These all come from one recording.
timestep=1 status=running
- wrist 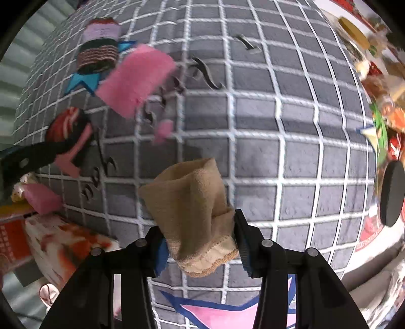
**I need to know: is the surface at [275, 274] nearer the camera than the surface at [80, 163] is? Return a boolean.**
true

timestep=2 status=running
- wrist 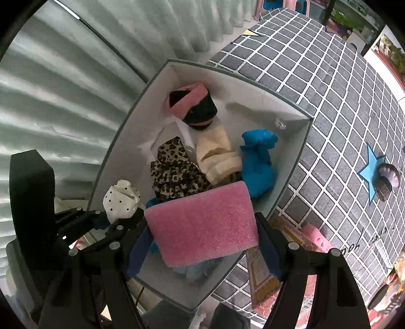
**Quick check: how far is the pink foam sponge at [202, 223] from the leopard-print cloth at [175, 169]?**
Around 129mm, point to point.

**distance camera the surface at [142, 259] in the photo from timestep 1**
I'd estimate 68mm.

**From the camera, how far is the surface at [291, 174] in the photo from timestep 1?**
Close to 121mm.

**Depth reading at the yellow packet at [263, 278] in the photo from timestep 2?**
Somewhere near 117mm.

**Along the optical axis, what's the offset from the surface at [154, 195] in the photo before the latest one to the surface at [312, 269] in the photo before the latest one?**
-42mm.

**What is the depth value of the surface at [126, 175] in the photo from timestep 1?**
Close to 134mm.

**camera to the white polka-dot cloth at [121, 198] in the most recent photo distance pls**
That's 152mm.

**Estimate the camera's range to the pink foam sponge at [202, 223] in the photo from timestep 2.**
94mm from the camera.

